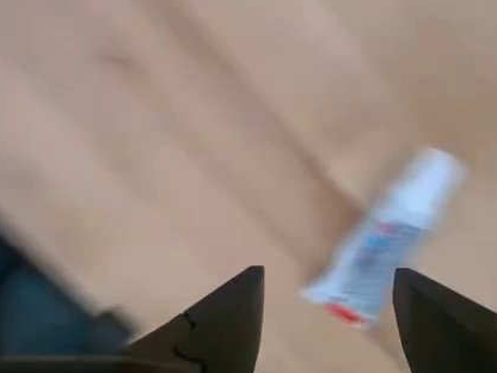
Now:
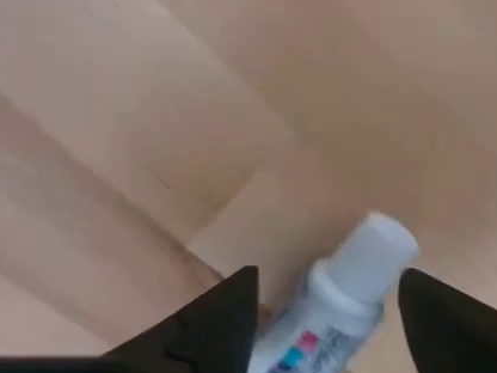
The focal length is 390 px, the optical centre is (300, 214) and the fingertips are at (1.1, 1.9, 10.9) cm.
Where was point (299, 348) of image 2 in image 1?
[378, 234]
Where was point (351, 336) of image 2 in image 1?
[420, 228]
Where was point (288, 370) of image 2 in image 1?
[371, 250]
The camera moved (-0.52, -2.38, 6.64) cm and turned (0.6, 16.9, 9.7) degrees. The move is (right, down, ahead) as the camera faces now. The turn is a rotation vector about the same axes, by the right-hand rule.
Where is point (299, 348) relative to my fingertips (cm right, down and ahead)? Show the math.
Same point in image 1: (378, 234)
Lens distortion: small
Corrected for the turn = (378, 234) rotated by (-0.6, -16.9, -9.7) degrees = (265, 234)
Shift in y = 234 − 348 = -114 px
Pixels from centre = 234 − 214 = 20 px
Depth = (focal length × move down − pixels from centre × move ahead) / shift = (390 × (-2.38) − 20 × 6.64) / (-114) = (-928.2 − 132.8) / (-114) = -1061 / (-114) = 9.3 cm
Right of the camera = (x − centre x) × depth / focal length = (299 − 300) × 9.3 / 390 = 0.0 cm
Down from the camera = (y − centre y) × depth / focal length = (348 − 214) × 9.3 / 390 = 3.2 cm
From the fingertips = (right, down, depth) − fingertips = (0.0, 3.2, 9.3) − (1.1, 1.9, 10.9) = (-1.1, 1.3, -1.6) cm
Would the fingertips close on that exact spot? yes
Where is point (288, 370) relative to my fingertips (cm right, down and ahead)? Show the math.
Same point in image 1: (371, 250)
Lens distortion: small
Corrected for the turn = (371, 250) rotated by (-0.6, -16.9, -9.7) degrees = (261, 251)
Shift in y = 251 − 370 = -119 px
Pixels from centre = 251 − 214 = 37 px
Depth = (focal length × move down − pixels from centre × move ahead) / shift = (390 × (-2.38) − 37 × 6.64) / (-119) = (-928.2 − 245.68) / (-119) = -1173.88 / (-119) = 9.9 cm
Right of the camera = (x − centre x) × depth / focal length = (288 − 300) × 9.9 / 390 = -0.3 cm
Down from the camera = (y − centre y) × depth / focal length = (370 − 214) × 9.9 / 390 = 4.0 cm
From the fingertips = (right, down, depth) − fingertips = (-0.3, 4.0, 9.9) − (1.1, 1.9, 10.9) = (-1.4, 2.1, -1.0) cm
Would the fingertips close on that exact spot? maybe
